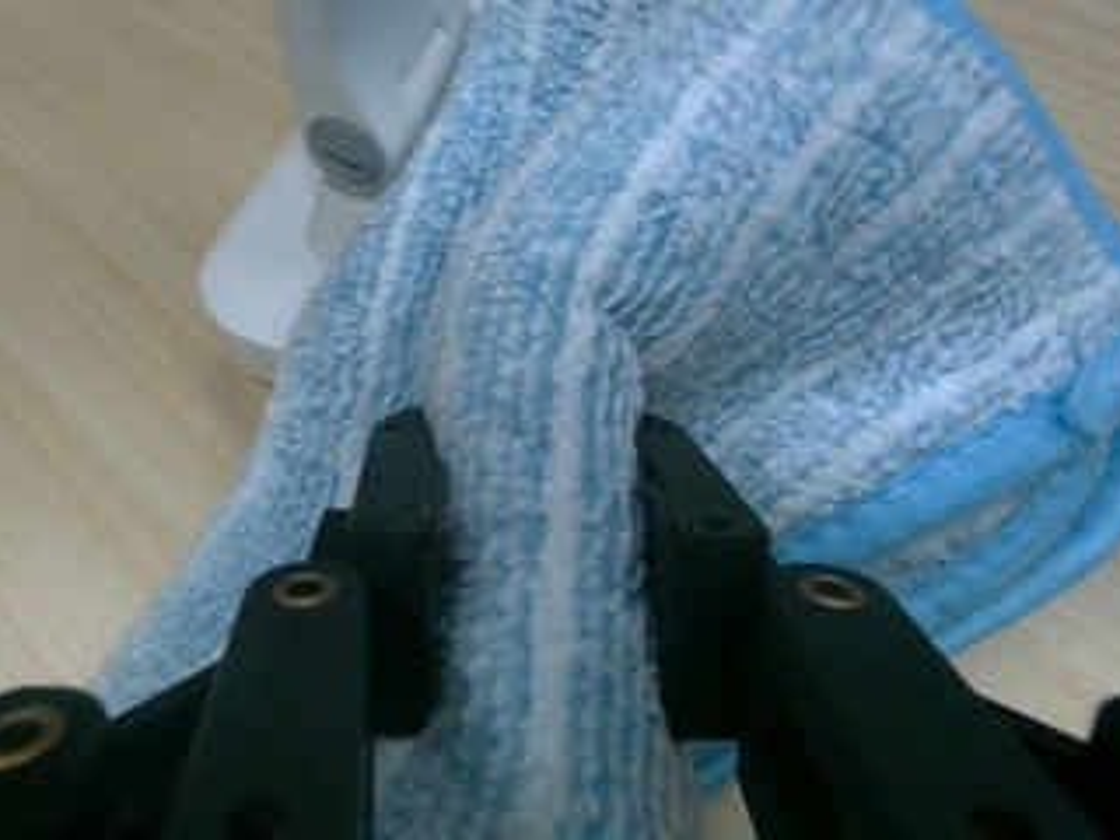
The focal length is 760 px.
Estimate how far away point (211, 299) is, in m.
0.135
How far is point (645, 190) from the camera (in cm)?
9.1
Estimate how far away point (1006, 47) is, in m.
0.191
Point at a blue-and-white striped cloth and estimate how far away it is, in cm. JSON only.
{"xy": [796, 264], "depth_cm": 10.6}
